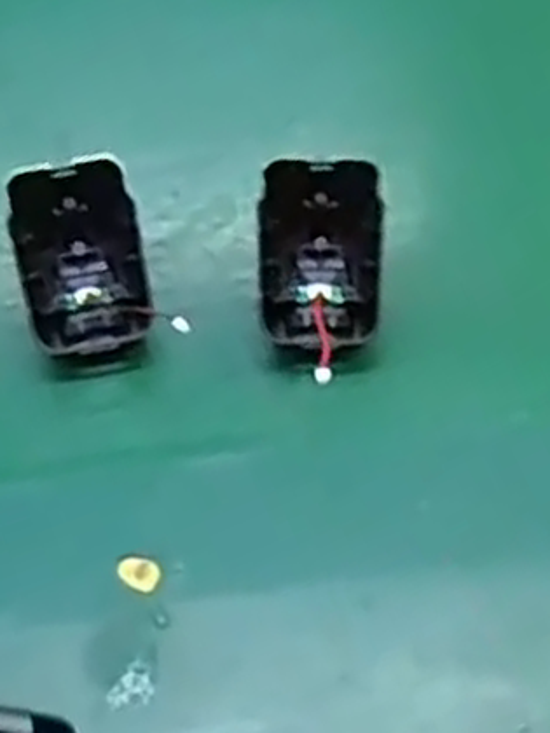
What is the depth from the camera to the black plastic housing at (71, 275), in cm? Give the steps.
Opposite edges: (55, 165), (93, 368)
True size parallel to the image plane ~ 7.3 cm
Size in the image = sqrt((93 - 55)**2 + (368 - 165)**2) = 207 px
Focal length ~ 1220 px
Depth = focal length * true size / size in the image = 1220 * 7.3 / 207 = 43.0 cm
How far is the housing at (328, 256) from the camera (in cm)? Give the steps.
Opposite edges: (322, 160), (318, 352)
True size parallel to the image plane ~ 6.9 cm
Size in the image = sqrt((322 - 318)**2 + (352 - 160)**2) = 192 px
Depth = focal length * true size / size in the image = 1220 * 6.9 / 192 = 43.8 cm
